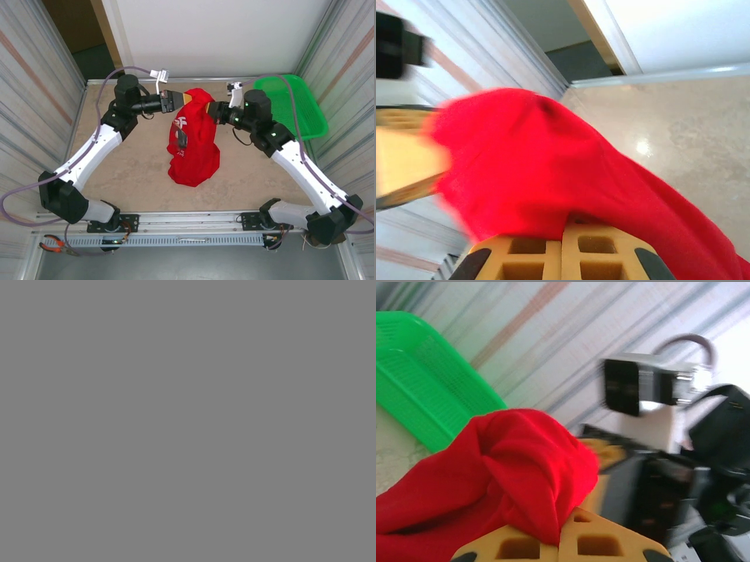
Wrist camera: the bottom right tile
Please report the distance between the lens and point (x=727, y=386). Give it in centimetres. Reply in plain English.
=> Seen from the camera, point (x=727, y=386) lies at a depth of 23.7 cm.
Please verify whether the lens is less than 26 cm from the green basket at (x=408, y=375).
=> No.
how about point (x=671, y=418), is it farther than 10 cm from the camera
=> Yes.
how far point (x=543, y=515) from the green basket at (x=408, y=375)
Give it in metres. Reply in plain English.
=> The distance from point (x=543, y=515) to the green basket at (x=408, y=375) is 0.695 m.
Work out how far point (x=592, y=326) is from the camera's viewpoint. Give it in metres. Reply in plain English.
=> The estimated depth of point (x=592, y=326) from the camera is 0.653 m.
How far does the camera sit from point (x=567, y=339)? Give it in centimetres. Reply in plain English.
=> Point (x=567, y=339) sits 67.3 cm from the camera.
